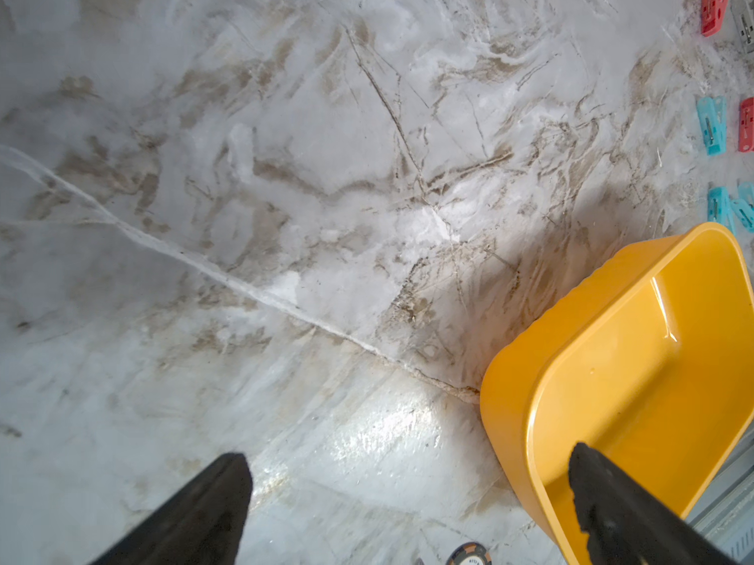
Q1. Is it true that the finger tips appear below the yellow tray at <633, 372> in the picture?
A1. Yes

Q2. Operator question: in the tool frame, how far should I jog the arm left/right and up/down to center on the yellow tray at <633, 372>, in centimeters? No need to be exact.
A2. Right by 21 centimeters and down by 13 centimeters

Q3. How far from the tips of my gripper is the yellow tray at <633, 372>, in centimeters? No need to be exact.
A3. Approximately 30 centimeters

